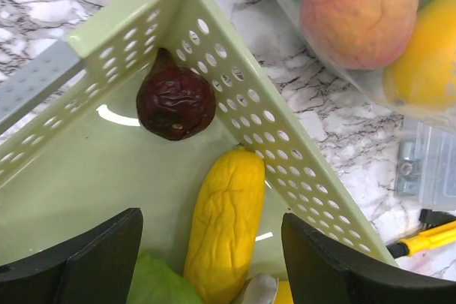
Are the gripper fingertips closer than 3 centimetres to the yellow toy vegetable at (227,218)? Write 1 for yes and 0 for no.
0
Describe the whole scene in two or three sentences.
A black two-fingered gripper reaches over a light green container with perforated sides, which holds a dark red round item, a long yellow one and part of a bright green one. Around it is a grey and white marble-patterned surface. Off to the right are peach-coloured and orange-yellow fruits in something clear, a clear plastic box and a yellow and black object.
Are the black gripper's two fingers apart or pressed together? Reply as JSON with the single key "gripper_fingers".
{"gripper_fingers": "apart"}
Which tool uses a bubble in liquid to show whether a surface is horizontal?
A spirit level
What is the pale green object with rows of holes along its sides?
A plastic basket
